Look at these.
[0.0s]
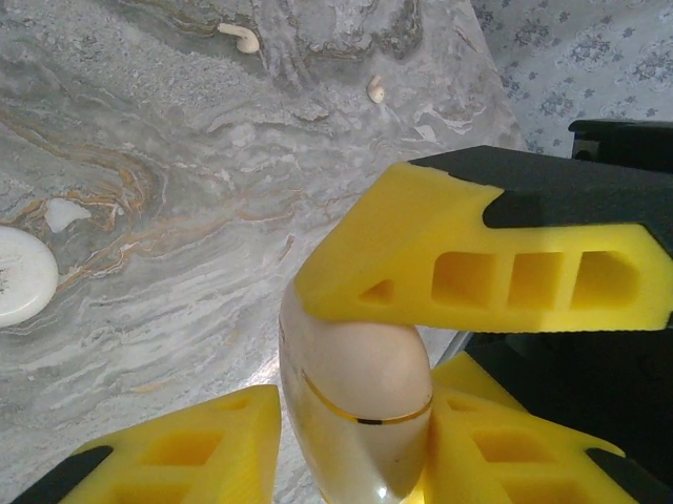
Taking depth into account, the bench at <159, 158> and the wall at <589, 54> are 58 cm apart.
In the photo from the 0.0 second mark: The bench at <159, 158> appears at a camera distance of 27 cm.
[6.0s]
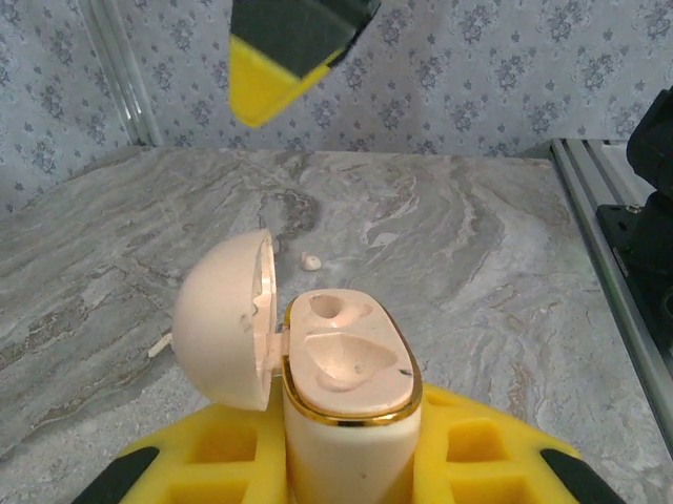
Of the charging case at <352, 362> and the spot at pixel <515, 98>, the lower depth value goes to the charging case at <352, 362>.
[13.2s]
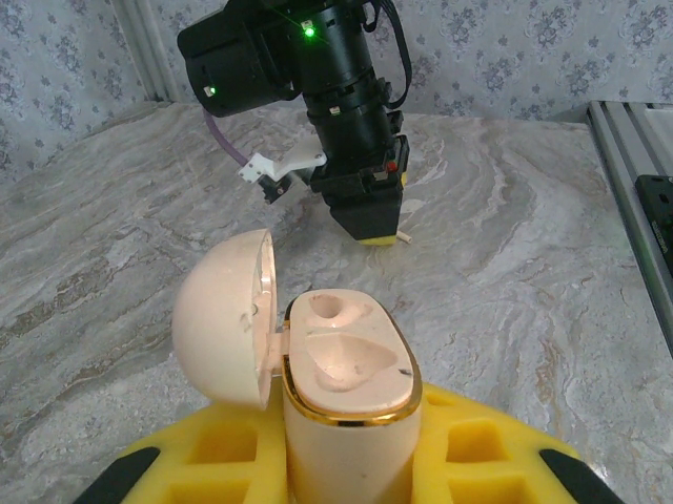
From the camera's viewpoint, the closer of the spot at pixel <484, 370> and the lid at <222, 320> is the lid at <222, 320>.
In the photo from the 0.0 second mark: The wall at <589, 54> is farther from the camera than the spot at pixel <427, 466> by 47 cm.
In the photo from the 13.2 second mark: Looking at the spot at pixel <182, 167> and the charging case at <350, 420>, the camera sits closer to the charging case at <350, 420>.
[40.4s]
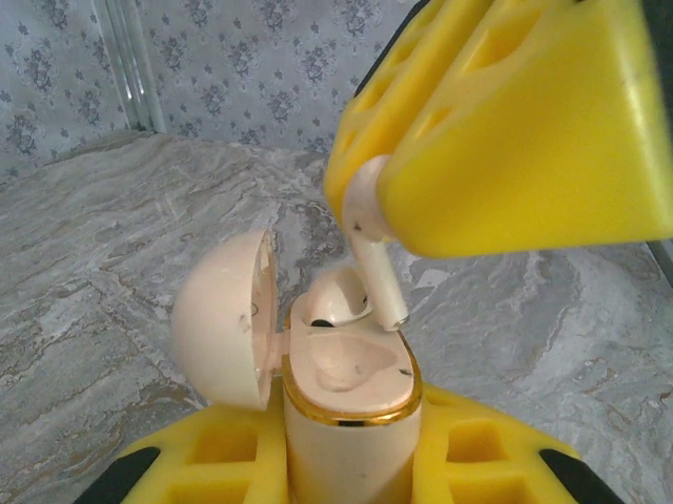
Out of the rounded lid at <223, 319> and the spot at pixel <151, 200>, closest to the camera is the rounded lid at <223, 319>.
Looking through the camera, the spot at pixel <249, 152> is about 57 cm away.
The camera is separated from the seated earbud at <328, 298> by 7 cm.
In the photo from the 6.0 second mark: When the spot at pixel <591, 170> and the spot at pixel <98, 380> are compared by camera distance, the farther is the spot at pixel <591, 170>.
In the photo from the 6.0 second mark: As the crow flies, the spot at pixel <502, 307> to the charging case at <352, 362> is 32 cm.
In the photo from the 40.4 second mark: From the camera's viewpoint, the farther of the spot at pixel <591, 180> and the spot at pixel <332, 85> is the spot at pixel <332, 85>.
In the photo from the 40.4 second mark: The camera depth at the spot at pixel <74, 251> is 38 cm.
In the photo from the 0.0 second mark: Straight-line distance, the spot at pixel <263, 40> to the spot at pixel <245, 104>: 6 cm.
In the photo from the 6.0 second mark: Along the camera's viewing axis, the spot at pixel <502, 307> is 35 cm out.
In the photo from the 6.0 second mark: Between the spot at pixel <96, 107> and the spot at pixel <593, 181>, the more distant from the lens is the spot at pixel <96, 107>.
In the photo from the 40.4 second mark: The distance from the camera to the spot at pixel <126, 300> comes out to 33 cm.
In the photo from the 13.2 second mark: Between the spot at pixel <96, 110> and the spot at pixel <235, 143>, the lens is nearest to the spot at pixel <235, 143>.
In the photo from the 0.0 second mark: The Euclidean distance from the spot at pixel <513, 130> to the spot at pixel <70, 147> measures 56 cm.
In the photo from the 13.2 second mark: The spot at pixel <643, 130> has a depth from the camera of 51 cm.
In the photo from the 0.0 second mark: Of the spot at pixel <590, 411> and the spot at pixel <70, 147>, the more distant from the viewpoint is the spot at pixel <70, 147>.
